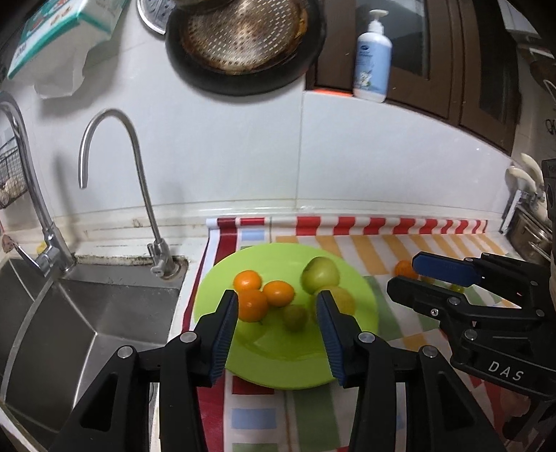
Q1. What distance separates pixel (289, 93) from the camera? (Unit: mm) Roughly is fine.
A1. 287

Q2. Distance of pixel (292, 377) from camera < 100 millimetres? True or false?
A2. false

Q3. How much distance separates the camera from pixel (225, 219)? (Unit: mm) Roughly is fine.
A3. 366

